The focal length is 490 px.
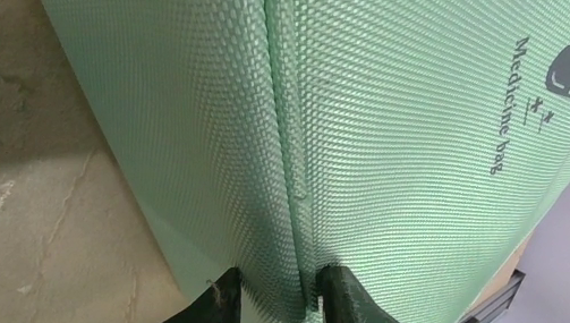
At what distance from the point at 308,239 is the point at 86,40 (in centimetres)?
7.6

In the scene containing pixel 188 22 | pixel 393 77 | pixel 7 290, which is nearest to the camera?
pixel 188 22

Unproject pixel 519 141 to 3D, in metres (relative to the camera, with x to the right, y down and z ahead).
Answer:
(0.089, -0.008, 0.180)

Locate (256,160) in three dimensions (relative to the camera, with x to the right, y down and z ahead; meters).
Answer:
(-0.006, 0.000, 0.106)

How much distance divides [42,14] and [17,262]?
8.0 cm

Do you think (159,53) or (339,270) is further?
(339,270)

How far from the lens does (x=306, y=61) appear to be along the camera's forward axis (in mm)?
96

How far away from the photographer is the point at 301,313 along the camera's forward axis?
0.138m

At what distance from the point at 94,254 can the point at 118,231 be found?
1.2 centimetres

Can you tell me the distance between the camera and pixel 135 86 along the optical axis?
12.4 centimetres

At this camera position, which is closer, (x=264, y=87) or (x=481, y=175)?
(x=264, y=87)

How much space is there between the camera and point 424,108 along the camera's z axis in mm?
129

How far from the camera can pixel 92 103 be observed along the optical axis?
0.505 ft

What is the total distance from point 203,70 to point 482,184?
0.120 metres

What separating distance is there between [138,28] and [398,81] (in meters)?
0.059

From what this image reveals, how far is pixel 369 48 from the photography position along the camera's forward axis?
0.345ft

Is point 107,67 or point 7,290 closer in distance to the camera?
point 107,67

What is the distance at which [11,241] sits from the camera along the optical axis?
15.8cm

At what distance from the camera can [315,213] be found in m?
0.119

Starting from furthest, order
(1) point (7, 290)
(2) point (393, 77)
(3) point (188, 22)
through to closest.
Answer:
(1) point (7, 290) → (2) point (393, 77) → (3) point (188, 22)

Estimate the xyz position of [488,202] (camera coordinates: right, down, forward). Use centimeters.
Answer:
(8.1, 1.6, 18.8)

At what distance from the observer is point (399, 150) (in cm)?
13.0

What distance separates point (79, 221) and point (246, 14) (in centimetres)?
11.7
